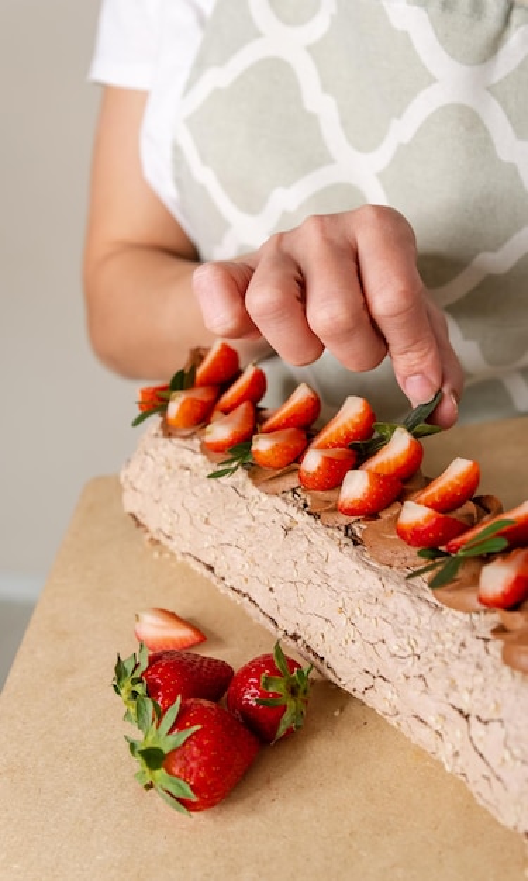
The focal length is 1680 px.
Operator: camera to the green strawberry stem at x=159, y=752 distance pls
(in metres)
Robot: 0.543 m.
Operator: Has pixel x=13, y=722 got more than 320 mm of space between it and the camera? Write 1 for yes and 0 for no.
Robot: 1
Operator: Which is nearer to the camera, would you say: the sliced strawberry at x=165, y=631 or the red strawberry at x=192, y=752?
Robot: The red strawberry.
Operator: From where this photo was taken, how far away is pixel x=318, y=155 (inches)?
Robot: 28.4 in.
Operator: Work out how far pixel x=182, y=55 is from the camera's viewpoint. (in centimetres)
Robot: 75.5 cm.
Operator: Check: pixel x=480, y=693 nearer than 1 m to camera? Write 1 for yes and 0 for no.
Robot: 1
